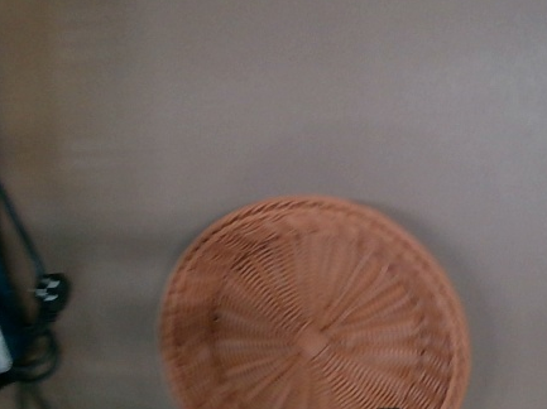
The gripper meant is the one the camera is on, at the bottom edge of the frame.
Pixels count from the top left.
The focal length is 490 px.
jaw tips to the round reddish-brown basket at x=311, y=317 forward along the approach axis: 0.32 meters.
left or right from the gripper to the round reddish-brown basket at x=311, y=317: Right.
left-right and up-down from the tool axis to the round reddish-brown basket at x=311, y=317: Right by 0.02 meters, then down by 0.07 meters.
